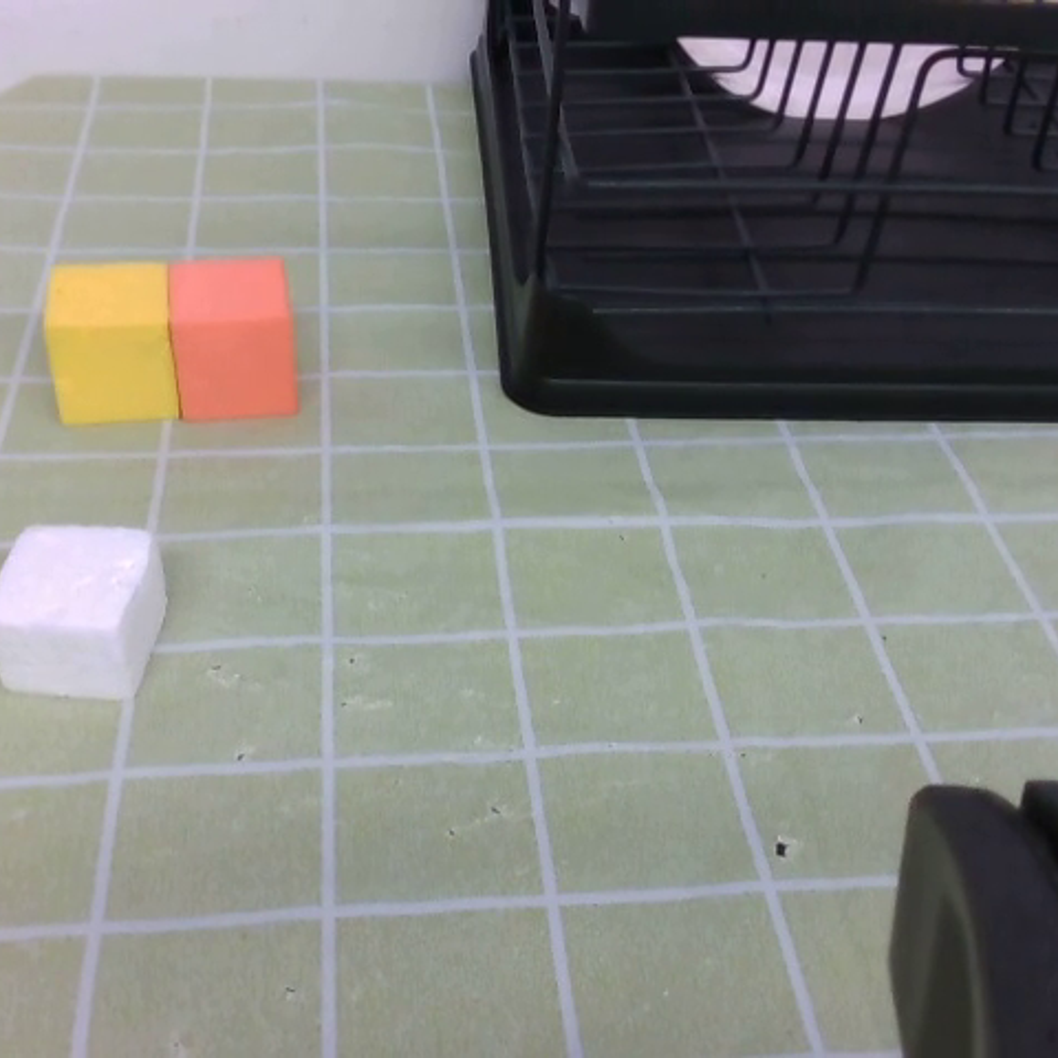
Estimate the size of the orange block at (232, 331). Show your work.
True size ≈ 4.9 cm
Edges: (228, 260), (238, 416)
Size in pixels = √((238 − 228)² + (416 − 260)²) = 156 px
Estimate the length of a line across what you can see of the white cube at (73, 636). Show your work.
True size ≈ 4.3 cm
Edges: (73, 527), (73, 697)
Size in pixels = 697 − 527 = 170 px
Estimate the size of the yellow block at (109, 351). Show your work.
True size ≈ 4.9 cm
Edges: (105, 265), (114, 421)
Size in pixels = √((114 − 105)² + (421 − 265)²) = 156 px
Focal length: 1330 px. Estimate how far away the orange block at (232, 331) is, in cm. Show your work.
Distance = focal length × true size ÷ size in pixels = 1330 × 4.9 ÷ 156 = 41.8 cm
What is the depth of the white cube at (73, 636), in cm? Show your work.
Distance = focal length × true size ÷ size in pixels = 1330 × 4.3 ÷ 170 = 33.6 cm
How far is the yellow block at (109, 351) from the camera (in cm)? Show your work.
Distance = focal length × true size ÷ size in pixels = 1330 × 4.9 ÷ 156 = 41.8 cm
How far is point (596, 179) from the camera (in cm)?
50.4
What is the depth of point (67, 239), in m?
0.51
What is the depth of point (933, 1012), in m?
0.10
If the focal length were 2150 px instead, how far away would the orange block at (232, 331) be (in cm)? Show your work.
Distance = focal length × true size ÷ size in pixels = 2150 × 4.9 ÷ 156 = 67.5 cm
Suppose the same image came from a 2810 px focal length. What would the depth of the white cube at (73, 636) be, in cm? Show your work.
Distance = focal length × true size ÷ size in pixels = 2810 × 4.3 ÷ 170 = 71.1 cm
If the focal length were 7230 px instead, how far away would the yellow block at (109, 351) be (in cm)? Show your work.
Distance = focal length × true size ÷ size in pixels = 7230 × 4.9 ÷ 156 = 227.1 cm
